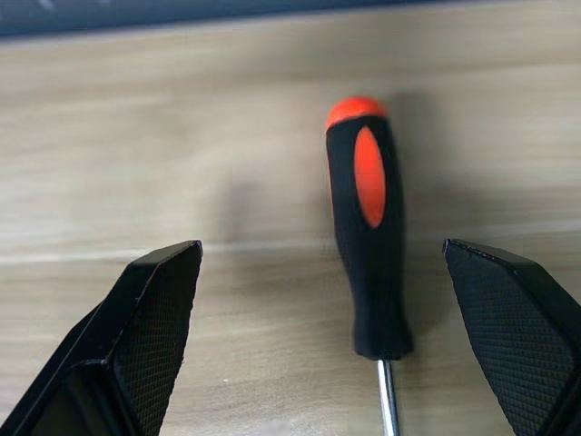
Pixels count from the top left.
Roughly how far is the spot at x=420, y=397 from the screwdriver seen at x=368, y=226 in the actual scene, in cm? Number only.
5.8

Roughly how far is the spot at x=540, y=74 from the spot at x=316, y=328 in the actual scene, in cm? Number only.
13.8

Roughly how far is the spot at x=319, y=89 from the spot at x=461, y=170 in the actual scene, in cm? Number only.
6.6

